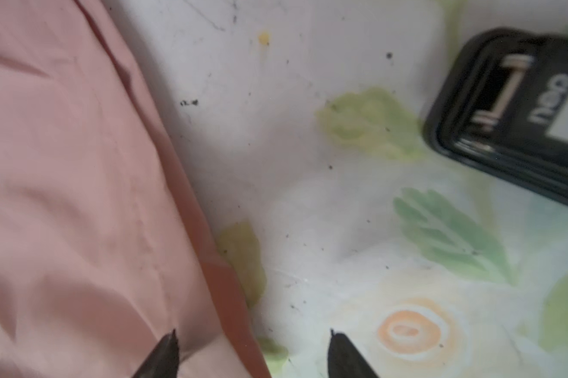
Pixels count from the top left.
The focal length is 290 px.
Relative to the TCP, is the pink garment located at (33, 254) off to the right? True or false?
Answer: false
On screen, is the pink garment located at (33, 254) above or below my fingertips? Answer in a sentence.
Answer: The pink garment located at (33, 254) appears above the fingertips in the photo.
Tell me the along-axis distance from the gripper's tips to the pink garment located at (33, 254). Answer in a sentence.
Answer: The approach depth from the fingertips to the pink garment located at (33, 254) is about 61 mm.
